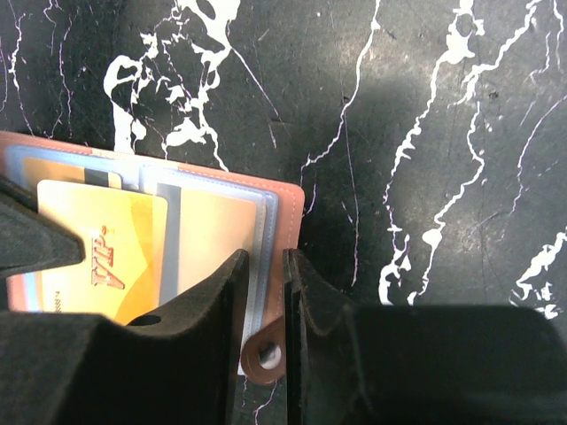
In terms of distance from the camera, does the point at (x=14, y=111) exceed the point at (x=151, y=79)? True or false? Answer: true
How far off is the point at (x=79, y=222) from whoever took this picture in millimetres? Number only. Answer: 158
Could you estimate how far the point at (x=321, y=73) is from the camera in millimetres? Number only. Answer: 131
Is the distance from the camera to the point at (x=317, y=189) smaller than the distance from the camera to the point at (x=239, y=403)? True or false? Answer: true
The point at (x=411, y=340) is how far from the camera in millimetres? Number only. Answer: 36
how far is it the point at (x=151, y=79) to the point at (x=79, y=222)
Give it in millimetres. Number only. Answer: 72
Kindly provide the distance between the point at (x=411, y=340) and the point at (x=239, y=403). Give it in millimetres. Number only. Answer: 184
